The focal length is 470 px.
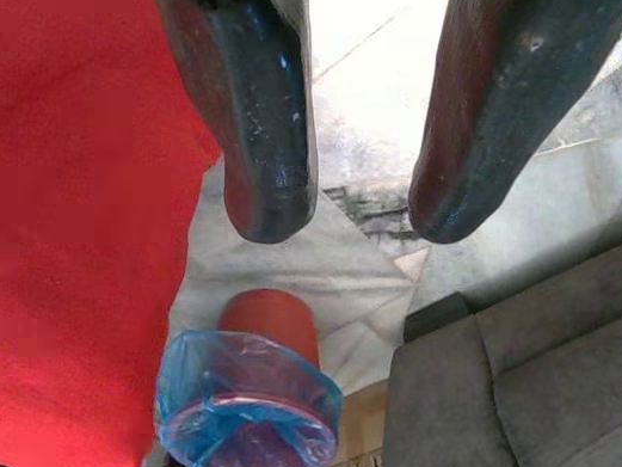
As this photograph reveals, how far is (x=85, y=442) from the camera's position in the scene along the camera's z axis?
0.323m

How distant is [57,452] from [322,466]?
0.563 metres

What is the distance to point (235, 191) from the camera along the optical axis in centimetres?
8.5

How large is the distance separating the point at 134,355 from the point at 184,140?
0.681ft

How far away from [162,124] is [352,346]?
0.689m

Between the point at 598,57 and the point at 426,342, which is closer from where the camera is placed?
the point at 598,57

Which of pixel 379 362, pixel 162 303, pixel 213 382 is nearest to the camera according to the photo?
pixel 162 303

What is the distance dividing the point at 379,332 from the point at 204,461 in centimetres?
40.1

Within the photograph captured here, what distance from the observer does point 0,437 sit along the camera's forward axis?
0.954ft

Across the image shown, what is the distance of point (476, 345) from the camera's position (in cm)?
75.6

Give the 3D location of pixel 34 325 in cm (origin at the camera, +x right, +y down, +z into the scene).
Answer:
(-17.1, 5.7, 29.6)

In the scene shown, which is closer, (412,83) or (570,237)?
(412,83)

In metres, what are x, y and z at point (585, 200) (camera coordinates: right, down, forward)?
(0.453, -0.055, 0.756)

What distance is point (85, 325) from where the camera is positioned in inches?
12.71

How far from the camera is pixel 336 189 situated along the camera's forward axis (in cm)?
76.2

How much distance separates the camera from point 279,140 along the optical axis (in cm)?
6.5

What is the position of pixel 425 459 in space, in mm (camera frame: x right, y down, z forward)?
(168, 330, 683)

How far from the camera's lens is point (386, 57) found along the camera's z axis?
2.062 feet

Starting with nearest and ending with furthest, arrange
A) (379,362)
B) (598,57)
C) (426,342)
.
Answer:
(598,57) < (426,342) < (379,362)

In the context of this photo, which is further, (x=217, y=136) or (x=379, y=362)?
(x=379, y=362)

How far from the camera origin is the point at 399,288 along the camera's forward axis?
887 mm

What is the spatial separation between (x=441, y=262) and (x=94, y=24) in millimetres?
650

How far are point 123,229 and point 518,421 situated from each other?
545 mm
